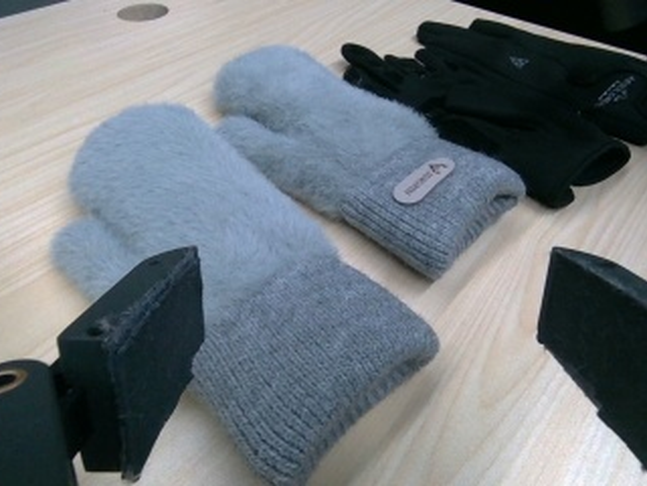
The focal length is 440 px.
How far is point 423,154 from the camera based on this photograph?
231 millimetres

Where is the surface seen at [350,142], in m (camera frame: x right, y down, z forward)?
(0.015, -0.055, 0.239)

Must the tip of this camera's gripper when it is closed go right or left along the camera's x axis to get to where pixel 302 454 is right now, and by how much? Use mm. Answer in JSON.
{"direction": "left", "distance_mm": 19}

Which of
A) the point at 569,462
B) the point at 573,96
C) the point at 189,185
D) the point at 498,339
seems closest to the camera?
the point at 569,462

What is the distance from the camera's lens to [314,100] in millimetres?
268

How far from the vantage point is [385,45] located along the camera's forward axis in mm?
397

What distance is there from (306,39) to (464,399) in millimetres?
347

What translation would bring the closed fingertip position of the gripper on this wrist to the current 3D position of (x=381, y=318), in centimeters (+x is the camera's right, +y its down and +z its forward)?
(0.9, 2.1, 4.9)

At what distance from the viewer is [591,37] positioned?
1.533 feet

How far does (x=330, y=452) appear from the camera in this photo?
15.9cm

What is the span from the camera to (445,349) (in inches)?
7.42

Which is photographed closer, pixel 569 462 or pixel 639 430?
pixel 639 430

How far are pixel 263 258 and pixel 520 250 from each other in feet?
0.445

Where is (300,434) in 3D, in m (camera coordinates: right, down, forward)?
(-0.007, 0.059, 0.135)

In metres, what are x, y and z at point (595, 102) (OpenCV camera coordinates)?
(0.198, -0.103, 0.313)

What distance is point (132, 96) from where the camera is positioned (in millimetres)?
331

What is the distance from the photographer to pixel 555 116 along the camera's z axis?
287 mm

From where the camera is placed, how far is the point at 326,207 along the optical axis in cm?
23.7

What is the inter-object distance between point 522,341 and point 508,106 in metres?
0.180

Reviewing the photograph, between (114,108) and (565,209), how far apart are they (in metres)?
0.309

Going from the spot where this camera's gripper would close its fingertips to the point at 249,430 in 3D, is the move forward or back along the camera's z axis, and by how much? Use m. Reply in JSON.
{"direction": "forward", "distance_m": 0.024}

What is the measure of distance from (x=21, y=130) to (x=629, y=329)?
351 mm

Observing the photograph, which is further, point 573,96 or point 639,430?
point 573,96

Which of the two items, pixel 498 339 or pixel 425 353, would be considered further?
pixel 498 339

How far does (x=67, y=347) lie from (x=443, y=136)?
0.267 metres

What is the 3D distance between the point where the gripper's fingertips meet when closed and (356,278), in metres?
0.068

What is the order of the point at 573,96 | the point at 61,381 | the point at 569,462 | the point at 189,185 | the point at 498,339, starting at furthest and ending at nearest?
the point at 573,96 → the point at 189,185 → the point at 498,339 → the point at 569,462 → the point at 61,381
